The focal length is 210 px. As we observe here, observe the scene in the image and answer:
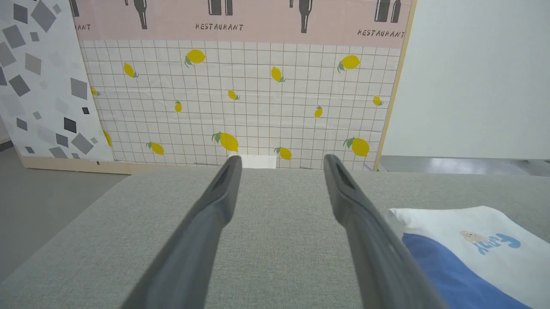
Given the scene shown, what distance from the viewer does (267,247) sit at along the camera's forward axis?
0.269 metres

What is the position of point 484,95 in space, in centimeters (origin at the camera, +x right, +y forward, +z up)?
(107.8, 103.3, 26.1)

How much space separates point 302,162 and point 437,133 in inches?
30.31

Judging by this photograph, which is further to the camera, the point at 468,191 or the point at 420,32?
the point at 420,32

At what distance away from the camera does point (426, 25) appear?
0.917 meters

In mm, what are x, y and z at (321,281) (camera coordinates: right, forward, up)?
(52, 227, -148)

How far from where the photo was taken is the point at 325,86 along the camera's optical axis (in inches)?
34.24

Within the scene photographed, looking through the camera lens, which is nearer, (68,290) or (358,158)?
(68,290)

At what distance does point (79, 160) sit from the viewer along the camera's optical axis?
1077 millimetres

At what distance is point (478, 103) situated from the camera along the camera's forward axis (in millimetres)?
1051

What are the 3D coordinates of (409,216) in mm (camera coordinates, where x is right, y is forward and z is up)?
(173, 264, -90)

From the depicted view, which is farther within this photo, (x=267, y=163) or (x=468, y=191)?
(x=267, y=163)

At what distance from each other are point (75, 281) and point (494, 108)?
1.659 meters

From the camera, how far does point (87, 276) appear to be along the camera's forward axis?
0.766 feet

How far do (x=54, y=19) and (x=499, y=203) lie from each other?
4.820ft

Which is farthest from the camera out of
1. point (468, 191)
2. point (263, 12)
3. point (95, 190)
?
point (95, 190)

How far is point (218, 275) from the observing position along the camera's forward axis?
0.236m

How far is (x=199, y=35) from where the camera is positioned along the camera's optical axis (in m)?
0.804

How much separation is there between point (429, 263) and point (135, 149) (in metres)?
1.176

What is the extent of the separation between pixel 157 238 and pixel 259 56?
28.93 inches

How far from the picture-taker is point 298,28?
788mm

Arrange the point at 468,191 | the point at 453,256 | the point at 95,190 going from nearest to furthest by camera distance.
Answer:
the point at 453,256 → the point at 468,191 → the point at 95,190

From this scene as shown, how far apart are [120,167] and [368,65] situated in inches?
50.17
